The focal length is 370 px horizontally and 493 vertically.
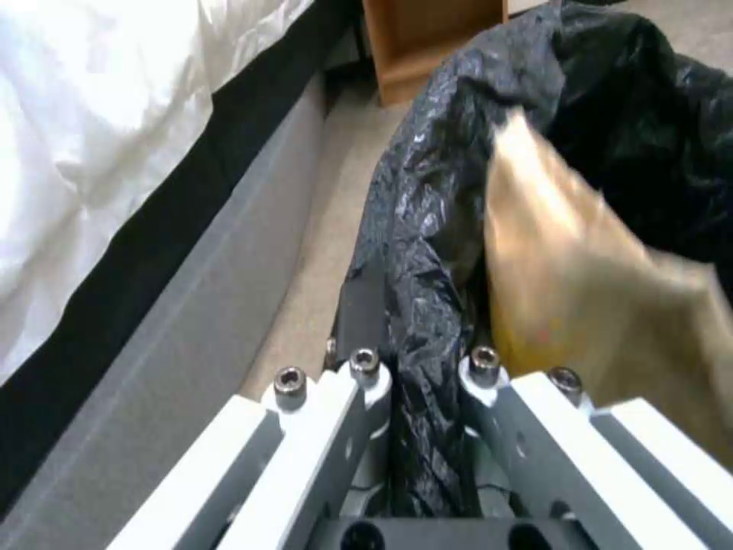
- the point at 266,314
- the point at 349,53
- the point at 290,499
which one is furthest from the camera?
the point at 349,53

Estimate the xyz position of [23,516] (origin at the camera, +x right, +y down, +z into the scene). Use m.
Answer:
(-0.322, 0.170, 0.348)

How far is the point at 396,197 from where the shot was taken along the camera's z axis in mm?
122

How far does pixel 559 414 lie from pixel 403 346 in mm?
39

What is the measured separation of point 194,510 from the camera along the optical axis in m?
0.062

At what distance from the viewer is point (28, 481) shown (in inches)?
14.19

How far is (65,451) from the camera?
1.255ft

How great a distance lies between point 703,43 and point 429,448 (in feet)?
4.043

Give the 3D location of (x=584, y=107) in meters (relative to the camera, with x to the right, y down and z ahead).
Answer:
(0.085, -0.049, 0.144)

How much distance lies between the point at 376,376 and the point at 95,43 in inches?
17.14

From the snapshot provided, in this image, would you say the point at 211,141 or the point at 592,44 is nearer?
the point at 592,44

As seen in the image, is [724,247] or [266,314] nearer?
[724,247]

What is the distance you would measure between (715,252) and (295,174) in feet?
2.485

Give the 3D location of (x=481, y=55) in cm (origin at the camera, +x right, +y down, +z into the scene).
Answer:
(4.0, -5.7, 12.9)

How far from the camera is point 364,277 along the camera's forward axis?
12.0 cm

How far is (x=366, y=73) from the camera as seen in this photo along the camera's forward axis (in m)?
1.497

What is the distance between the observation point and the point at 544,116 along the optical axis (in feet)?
0.421

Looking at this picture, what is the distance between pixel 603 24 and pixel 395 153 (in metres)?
0.086

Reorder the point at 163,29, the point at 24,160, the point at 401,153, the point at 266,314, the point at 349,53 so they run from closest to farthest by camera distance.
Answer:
the point at 401,153
the point at 24,160
the point at 163,29
the point at 266,314
the point at 349,53

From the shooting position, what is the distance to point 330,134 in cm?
121.5

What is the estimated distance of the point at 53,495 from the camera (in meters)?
0.365

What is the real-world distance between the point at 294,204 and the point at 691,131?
0.728m
